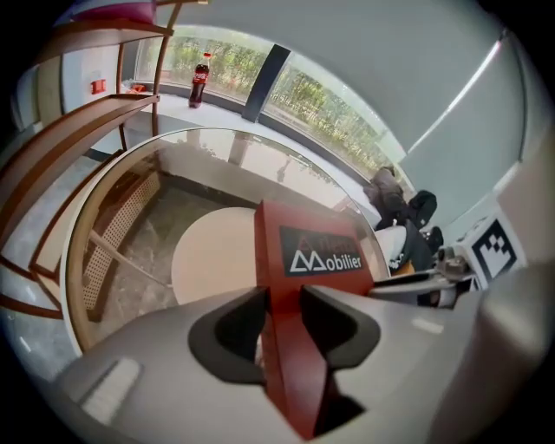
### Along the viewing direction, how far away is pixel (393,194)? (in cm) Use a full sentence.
Pixel (393,194) is at a depth of 62.9 centimetres.

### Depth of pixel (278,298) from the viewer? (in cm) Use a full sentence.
From the lens, pixel (278,298) is about 9.7 centimetres away.

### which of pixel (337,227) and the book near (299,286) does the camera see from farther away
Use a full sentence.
Checking pixel (337,227) against the book near (299,286), the farther from the camera turns out to be pixel (337,227).

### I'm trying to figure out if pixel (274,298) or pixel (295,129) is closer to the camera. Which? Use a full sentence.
The nearer to the camera, of pixel (274,298) and pixel (295,129), is pixel (274,298).

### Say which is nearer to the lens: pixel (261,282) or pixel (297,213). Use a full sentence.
Of pixel (261,282) and pixel (297,213), the camera is closer to pixel (261,282).

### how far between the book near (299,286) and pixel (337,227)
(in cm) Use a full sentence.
The book near (299,286) and pixel (337,227) are 8.5 centimetres apart.

